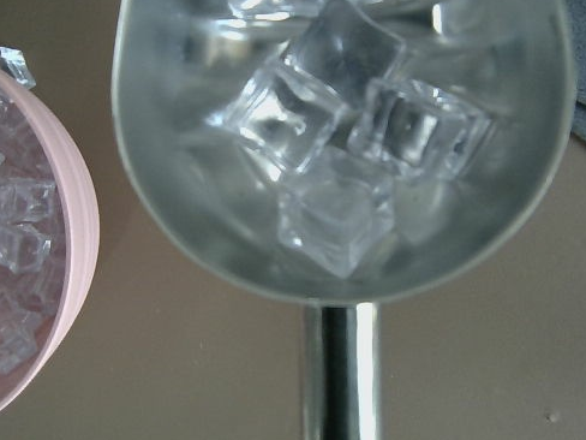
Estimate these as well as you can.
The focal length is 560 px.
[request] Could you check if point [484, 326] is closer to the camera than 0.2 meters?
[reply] No
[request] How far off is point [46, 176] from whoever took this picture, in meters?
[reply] That's 0.304 meters.
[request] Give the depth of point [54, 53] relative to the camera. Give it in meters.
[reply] I'd say 0.337 meters.
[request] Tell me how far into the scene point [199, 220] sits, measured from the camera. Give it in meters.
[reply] The camera is 0.195 meters from point [199, 220].
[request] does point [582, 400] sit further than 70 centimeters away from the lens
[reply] No
